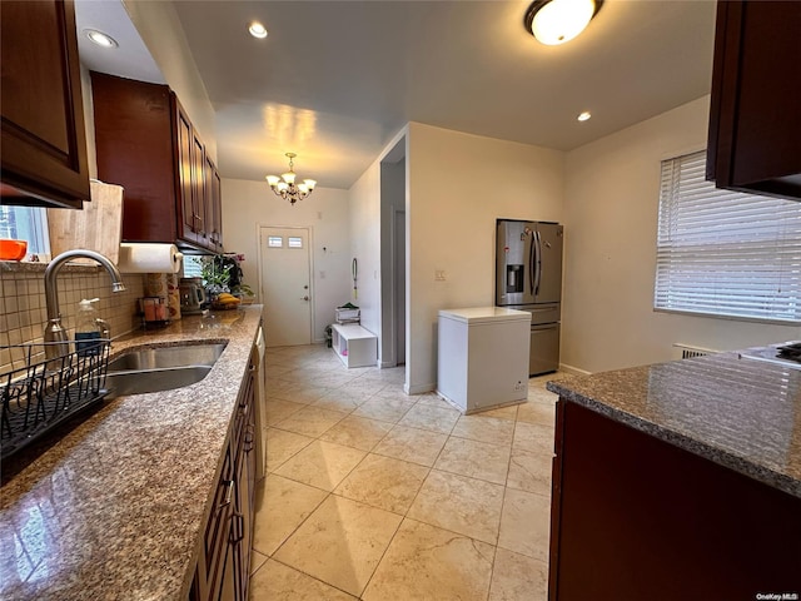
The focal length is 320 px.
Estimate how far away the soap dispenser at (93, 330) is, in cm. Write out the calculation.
Edge pixels: (92, 298), (92, 354)
Physical size ≈ 23.4 cm
Apparent size = 354 − 298 = 56 px
Depth = focal length × physical size / apparent size = 320 × 23.4 / 56 = 133.7 cm
